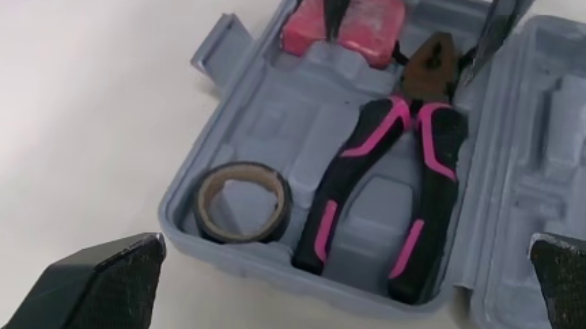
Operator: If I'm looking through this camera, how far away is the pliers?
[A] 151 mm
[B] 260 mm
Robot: B
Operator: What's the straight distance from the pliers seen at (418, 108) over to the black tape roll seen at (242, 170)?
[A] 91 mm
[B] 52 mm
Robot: A
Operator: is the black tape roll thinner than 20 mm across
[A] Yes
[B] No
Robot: B
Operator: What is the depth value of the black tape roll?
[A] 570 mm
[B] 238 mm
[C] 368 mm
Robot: B
